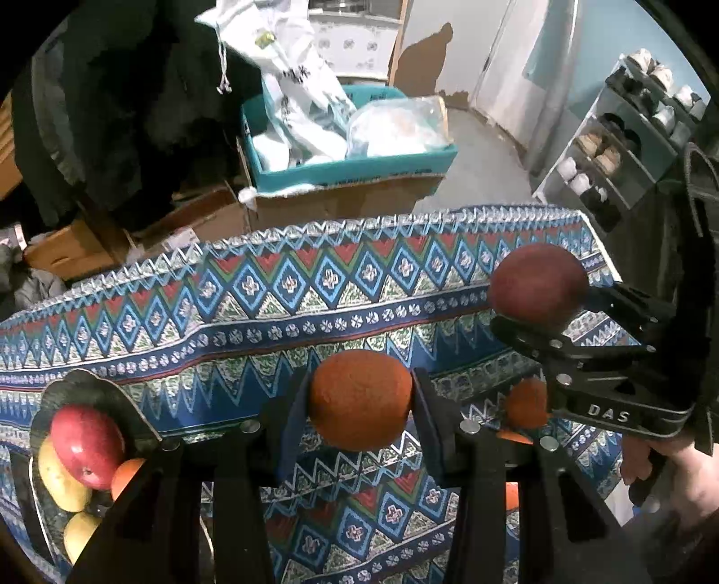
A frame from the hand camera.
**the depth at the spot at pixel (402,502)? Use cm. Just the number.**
17.2

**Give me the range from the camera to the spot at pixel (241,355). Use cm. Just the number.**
19.0

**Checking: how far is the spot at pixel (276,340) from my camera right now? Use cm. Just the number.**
20.5

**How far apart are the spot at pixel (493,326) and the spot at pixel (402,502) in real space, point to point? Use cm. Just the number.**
15.0

